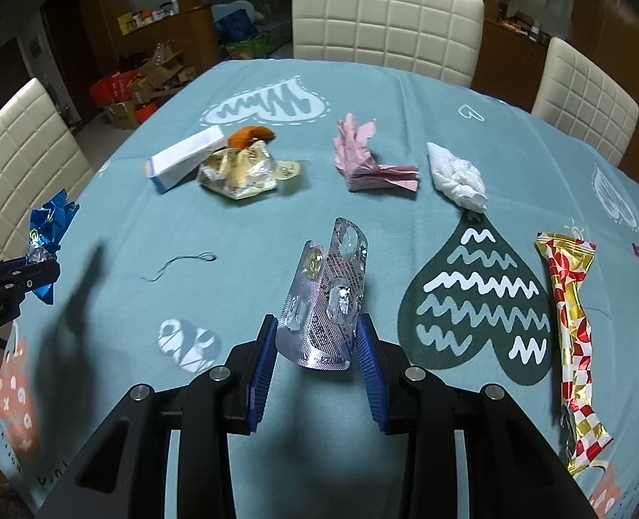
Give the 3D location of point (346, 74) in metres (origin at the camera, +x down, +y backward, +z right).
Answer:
(-0.297, -0.360, 0.045)

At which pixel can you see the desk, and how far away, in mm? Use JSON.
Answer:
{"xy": [272, 223], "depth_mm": 206}

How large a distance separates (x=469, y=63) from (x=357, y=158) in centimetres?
46.3

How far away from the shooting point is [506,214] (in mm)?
212

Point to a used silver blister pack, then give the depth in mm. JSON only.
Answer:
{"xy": [329, 302], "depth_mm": 123}

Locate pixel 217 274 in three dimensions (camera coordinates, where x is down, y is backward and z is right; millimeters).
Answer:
(11, -184, -73)

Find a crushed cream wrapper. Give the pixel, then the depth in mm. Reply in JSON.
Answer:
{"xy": [238, 171], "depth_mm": 208}

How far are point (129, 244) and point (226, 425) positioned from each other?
209mm

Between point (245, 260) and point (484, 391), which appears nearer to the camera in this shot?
point (484, 391)

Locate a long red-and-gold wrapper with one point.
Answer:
(575, 329)

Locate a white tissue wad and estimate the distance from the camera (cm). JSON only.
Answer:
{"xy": [456, 175], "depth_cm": 20.0}

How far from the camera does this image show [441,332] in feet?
0.53

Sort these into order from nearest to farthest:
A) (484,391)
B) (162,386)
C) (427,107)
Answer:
(484,391) → (162,386) → (427,107)

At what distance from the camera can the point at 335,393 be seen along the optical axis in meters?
0.14

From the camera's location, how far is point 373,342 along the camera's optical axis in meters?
0.10

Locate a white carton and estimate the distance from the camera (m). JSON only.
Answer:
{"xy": [185, 158], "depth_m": 0.217}

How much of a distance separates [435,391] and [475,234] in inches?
6.89

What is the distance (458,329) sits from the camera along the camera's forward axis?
161mm

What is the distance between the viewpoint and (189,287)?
0.589 ft

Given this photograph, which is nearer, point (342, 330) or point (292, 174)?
point (342, 330)

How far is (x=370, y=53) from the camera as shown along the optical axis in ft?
1.44

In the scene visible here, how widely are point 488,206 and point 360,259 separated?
16.5 centimetres

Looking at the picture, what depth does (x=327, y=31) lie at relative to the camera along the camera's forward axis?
412 mm
